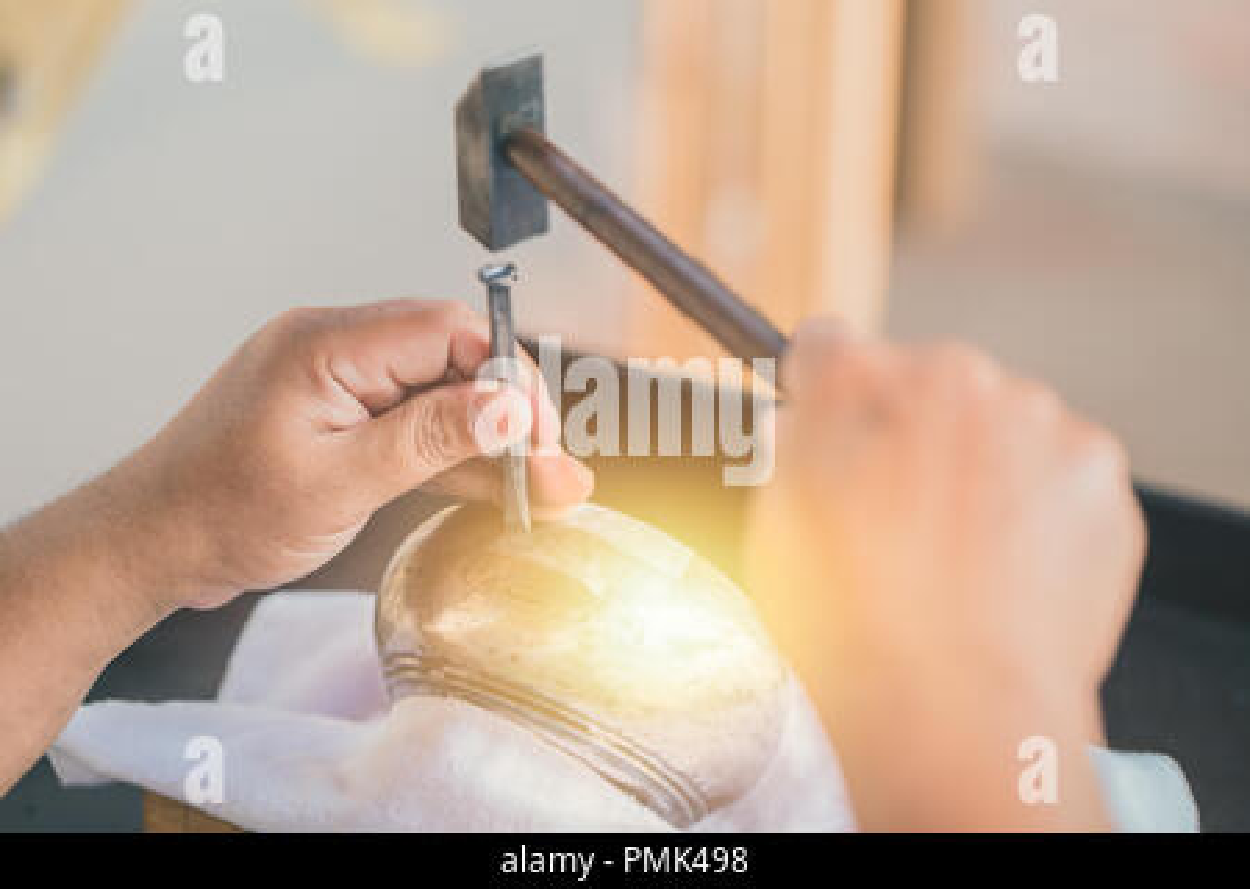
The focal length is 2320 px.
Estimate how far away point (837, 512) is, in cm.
64.8
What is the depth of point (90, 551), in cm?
89.2
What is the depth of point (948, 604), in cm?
64.2
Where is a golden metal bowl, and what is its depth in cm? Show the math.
Location: (590, 648)
Edges: (393, 559), (779, 732)
Size in pixels = sqrt((779 - 393)**2 + (732 - 559)**2) = 423 px
Actual size ~ 14.3 cm
Distance from the camera = focal length * actual size / size in pixels = 2320 * 14.3 / 423 = 78.4 cm
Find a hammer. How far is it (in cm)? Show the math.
Location: (551, 173)
Edges: (456, 109), (779, 356)
Size in pixels = sqrt((779 - 456)**2 + (356 - 109)**2) = 407 px
Actual size ~ 13.6 cm
Distance from the camera = focal length * actual size / size in pixels = 2320 * 13.6 / 407 = 77.5 cm
